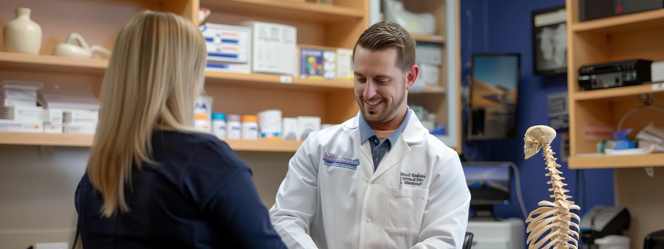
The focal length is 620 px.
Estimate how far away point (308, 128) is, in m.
3.521
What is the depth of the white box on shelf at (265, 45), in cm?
339.8
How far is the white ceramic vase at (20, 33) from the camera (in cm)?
290.0
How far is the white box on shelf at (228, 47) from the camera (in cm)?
328.3
